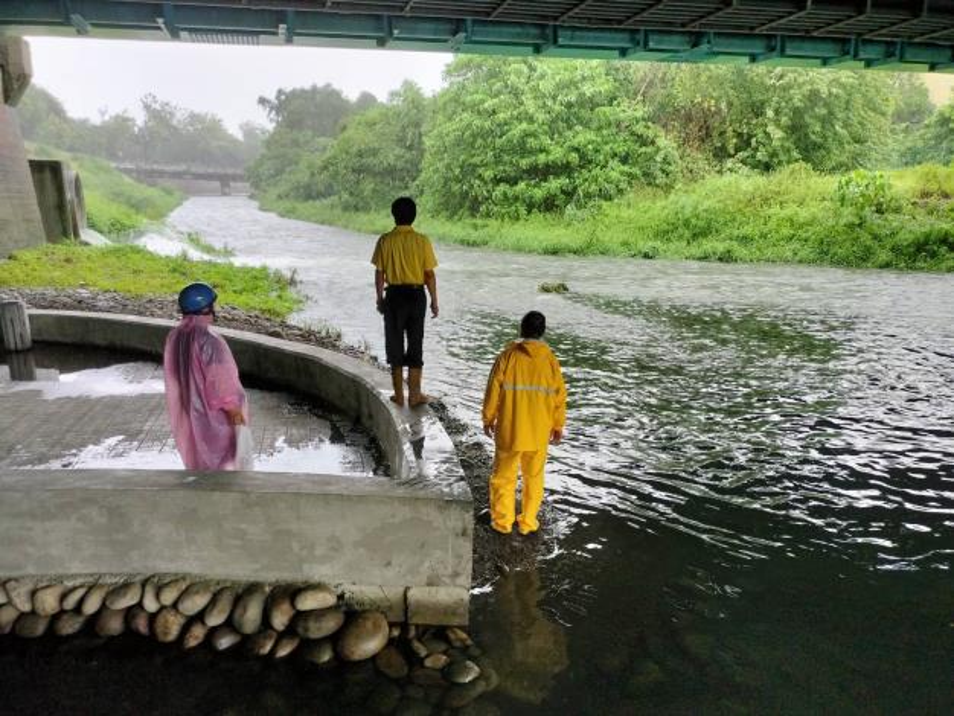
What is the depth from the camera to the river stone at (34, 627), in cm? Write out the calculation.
Opposite edges: (14, 625), (49, 625)
Physical size across the line of sight ≈ 19.8 cm
Size in pixels = 49 − 14 = 35 px
Focal length ≈ 740 px
Distance from the camera = focal length × physical size ÷ size in pixels = 740 × 19.8 ÷ 35 = 418.6 cm
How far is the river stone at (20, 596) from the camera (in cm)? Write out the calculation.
Opposite edges: (20, 580), (20, 612)
Physical size across the line of sight ≈ 18.0 cm
Size in pixels = 612 − 580 = 32 px
Distance from the camera = focal length × physical size ÷ size in pixels = 740 × 18.0 ÷ 32 = 416.2 cm
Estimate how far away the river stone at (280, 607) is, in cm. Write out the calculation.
Opposite edges: (277, 588), (283, 631)
Physical size across the line of sight ≈ 24.5 cm
Size in pixels = √((283 − 277)² + (631 − 588)²) = 43 px
Distance from the camera = focal length × physical size ÷ size in pixels = 740 × 24.5 ÷ 43 = 421.6 cm
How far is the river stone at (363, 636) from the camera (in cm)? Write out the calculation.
Opposite edges: (338, 636), (390, 636)
Physical size across the line of sight ≈ 28.9 cm
Size in pixels = 390 − 338 = 52 px
Distance from the camera = focal length × physical size ÷ size in pixels = 740 × 28.9 ÷ 52 = 411.3 cm
